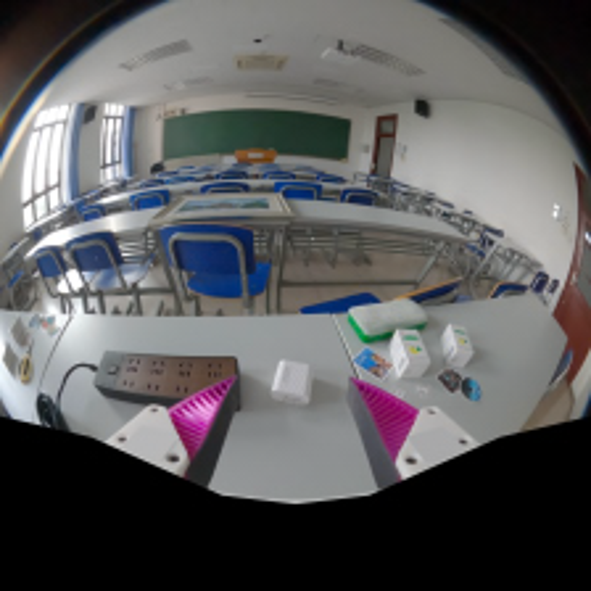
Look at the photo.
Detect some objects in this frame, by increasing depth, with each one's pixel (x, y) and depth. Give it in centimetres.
white power adapter: [151, 436], 6.3 cm
small white box: [291, 383], 27.9 cm
small white box: [410, 357], 30.1 cm
small white box: [457, 349], 31.8 cm
blue chair: [444, 291], 53.6 cm
blue chair: [209, 259], 81.5 cm
blue chair: [360, 299], 109.5 cm
blue chair: [149, 199], 148.7 cm
brown door: [386, 125], 469.2 cm
green chalkboard: [288, 133], 546.3 cm

